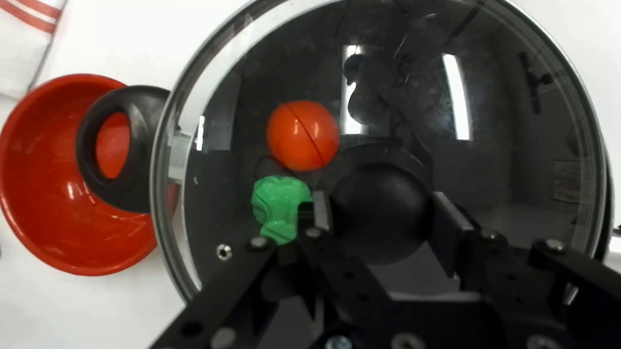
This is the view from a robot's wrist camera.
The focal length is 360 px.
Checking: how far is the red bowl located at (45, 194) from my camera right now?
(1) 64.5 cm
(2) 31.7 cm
2
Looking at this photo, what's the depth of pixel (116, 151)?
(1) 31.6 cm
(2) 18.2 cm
1
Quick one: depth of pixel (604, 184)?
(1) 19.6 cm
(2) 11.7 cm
1
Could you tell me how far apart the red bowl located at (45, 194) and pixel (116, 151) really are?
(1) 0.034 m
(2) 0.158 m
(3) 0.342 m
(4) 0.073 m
4
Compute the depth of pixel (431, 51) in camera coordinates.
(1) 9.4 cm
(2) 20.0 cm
2
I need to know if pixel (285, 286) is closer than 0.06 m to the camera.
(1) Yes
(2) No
2
